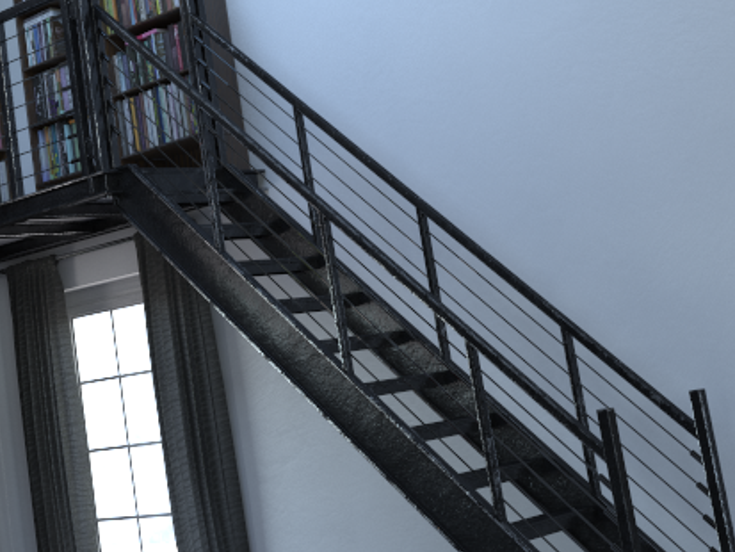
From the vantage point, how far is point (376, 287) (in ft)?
21.9

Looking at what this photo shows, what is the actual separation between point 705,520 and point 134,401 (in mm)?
3355

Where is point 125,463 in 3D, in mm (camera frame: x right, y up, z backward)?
(-1210, -931, -7980)

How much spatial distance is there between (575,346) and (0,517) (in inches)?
140

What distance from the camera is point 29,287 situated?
8019 mm

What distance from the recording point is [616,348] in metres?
5.95

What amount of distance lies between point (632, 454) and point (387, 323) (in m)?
1.14

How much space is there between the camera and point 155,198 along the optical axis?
6276 mm

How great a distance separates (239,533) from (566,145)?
2400 millimetres

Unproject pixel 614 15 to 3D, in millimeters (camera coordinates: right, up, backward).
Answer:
(915, 964, -5855)

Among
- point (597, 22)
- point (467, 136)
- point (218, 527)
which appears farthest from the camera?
point (218, 527)

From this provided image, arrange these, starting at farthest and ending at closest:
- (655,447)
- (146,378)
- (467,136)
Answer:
(146,378) → (467,136) → (655,447)

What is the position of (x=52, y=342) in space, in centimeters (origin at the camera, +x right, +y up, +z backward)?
(-158, -34, -790)

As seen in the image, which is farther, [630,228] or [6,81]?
[6,81]

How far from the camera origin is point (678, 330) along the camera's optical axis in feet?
19.0

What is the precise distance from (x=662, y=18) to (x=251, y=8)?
2.08 meters

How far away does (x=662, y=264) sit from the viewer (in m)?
5.80

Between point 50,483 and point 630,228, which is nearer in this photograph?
point 630,228

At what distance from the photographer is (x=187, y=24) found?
22.6ft

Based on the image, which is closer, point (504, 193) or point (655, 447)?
point (655, 447)

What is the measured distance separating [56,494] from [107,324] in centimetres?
86

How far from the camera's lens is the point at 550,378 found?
6145 mm

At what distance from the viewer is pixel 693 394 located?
542 centimetres
